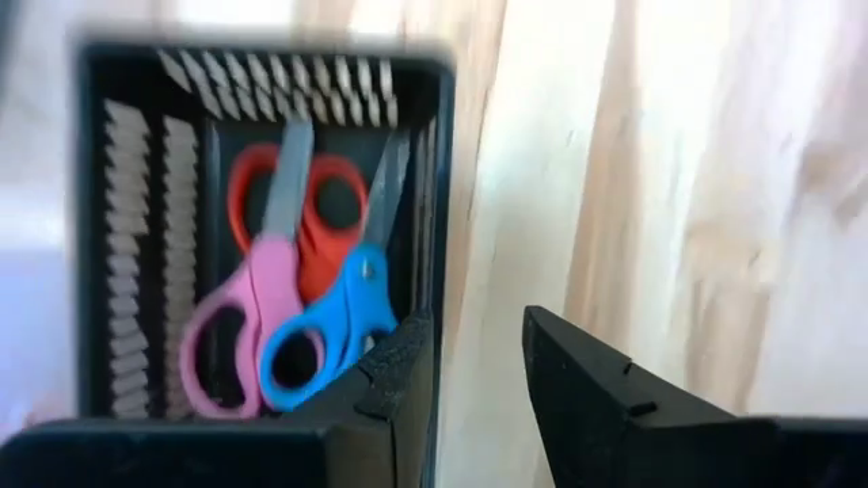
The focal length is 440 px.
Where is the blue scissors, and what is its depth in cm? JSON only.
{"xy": [350, 316], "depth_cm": 16.0}
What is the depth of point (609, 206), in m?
0.180
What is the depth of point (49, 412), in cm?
18.5
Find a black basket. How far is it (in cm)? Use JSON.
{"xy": [172, 94], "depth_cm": 15.1}
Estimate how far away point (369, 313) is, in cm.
16.1
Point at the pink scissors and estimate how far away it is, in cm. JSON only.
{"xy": [261, 289], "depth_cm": 16.2}
